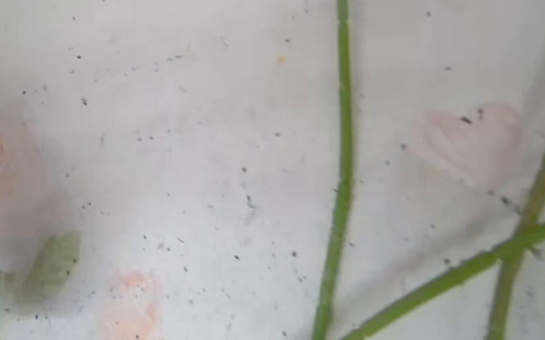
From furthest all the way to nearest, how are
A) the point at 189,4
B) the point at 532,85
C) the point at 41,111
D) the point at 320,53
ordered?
the point at 41,111
the point at 189,4
the point at 320,53
the point at 532,85

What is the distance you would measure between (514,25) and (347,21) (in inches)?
2.50

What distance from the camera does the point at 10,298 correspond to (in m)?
0.262

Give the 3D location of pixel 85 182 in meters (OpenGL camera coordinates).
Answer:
(-0.114, -0.007, -0.256)

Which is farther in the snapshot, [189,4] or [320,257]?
[189,4]

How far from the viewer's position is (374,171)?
0.210 meters

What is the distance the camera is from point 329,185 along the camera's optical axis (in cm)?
21.5

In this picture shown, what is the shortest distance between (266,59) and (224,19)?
35 millimetres

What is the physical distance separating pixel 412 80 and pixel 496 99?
31 mm

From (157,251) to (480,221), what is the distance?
14.5 cm

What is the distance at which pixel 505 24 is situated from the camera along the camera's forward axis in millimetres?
203

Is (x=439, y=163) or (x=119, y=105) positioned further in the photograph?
(x=119, y=105)

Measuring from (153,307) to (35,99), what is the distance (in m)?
0.156

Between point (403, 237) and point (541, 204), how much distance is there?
4.8 centimetres

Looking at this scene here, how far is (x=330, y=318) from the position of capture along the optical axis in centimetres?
20.7

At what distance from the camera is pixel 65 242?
10.02 inches

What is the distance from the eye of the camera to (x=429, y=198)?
0.203 m

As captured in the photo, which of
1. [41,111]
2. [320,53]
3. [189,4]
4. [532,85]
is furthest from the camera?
[41,111]

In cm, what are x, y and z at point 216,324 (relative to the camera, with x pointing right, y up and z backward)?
(-2.9, -6.8, -22.2)

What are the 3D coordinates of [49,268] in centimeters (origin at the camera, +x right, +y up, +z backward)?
(-13.5, -5.6, -25.5)

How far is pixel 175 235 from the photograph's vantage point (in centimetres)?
23.4

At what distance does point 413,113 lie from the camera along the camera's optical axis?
0.209 m

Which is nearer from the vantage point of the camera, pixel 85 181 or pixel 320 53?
pixel 320 53
